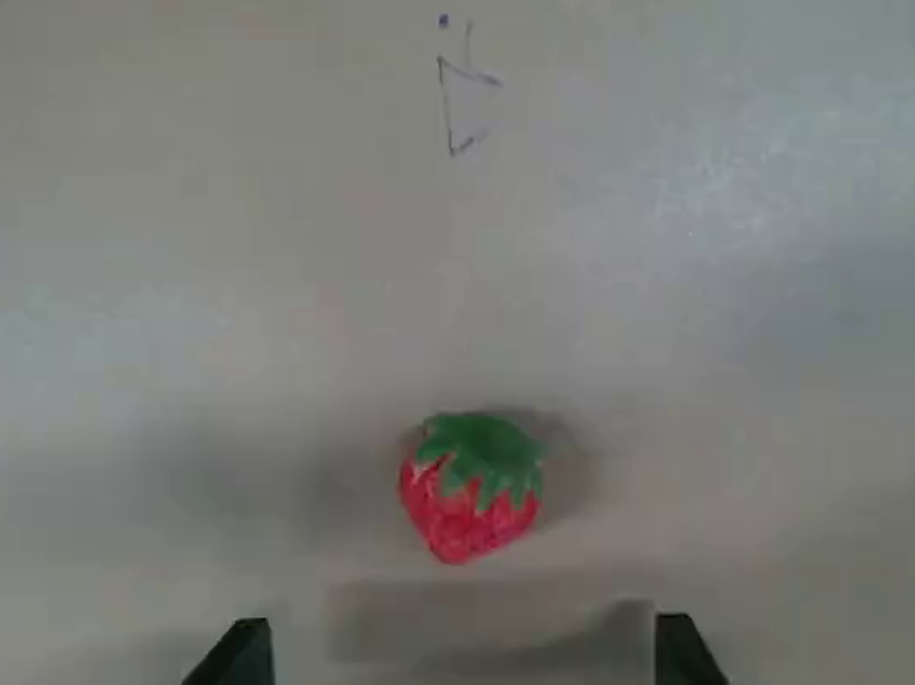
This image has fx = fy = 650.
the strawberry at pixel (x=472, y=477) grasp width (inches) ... 1.2
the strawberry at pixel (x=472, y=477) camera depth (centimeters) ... 13.4
